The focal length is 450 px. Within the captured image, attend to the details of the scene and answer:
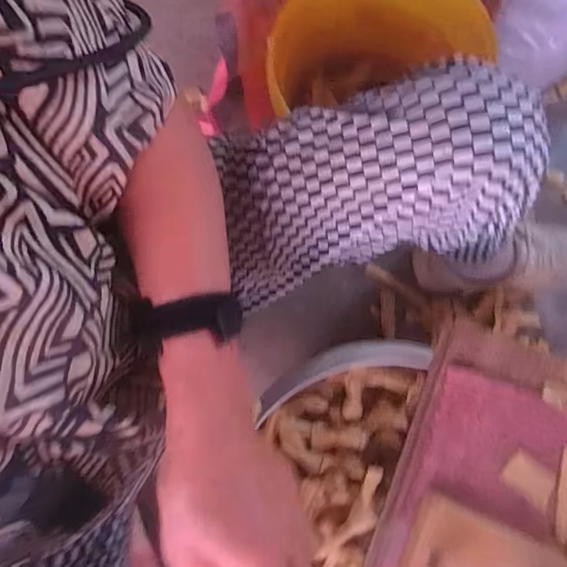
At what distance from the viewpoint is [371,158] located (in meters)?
0.291

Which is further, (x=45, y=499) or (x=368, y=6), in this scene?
(x=368, y=6)

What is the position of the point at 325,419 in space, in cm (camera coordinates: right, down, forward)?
(3.9, 11.9, 41.6)

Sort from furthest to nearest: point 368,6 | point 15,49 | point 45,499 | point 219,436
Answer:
1. point 368,6
2. point 45,499
3. point 219,436
4. point 15,49

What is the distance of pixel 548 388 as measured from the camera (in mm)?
365

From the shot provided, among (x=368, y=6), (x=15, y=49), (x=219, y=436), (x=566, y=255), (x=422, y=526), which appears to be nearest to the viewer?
(x=15, y=49)

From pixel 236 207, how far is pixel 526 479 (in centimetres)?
31.2

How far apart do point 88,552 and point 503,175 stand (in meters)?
0.436

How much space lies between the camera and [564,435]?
0.363 metres

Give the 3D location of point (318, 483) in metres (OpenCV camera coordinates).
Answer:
(0.031, 0.167, 0.401)

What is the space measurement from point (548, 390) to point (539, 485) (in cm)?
7.2

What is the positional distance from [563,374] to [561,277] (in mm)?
339

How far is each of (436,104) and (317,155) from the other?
0.287 feet

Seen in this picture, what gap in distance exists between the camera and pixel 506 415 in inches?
14.49

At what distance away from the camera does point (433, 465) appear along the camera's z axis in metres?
0.372

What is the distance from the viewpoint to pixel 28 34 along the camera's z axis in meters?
0.154

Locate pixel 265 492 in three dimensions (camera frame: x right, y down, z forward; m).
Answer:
(-0.009, 0.118, 0.275)

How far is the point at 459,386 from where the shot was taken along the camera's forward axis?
370 millimetres

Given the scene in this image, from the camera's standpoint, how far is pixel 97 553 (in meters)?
0.405

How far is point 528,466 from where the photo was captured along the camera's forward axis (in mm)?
363

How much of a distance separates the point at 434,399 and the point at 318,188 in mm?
199

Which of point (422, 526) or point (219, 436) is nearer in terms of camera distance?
point (219, 436)

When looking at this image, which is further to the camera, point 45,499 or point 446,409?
point 446,409
